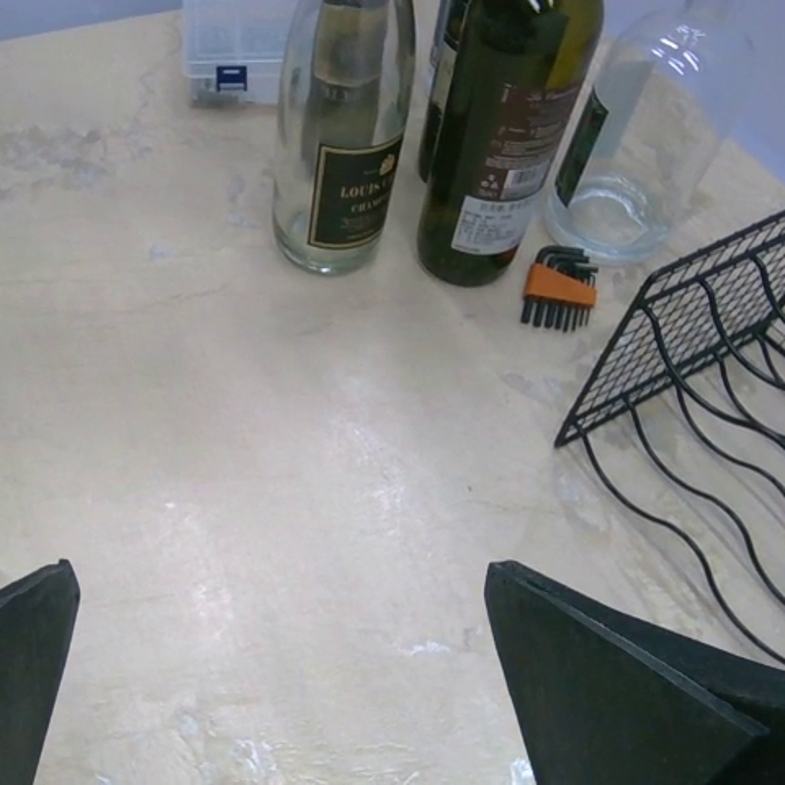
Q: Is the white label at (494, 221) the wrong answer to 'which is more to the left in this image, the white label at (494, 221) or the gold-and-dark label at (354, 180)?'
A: yes
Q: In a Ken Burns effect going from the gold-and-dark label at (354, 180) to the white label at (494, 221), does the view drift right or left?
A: right
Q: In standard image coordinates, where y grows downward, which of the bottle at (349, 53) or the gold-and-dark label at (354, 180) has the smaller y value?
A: the bottle
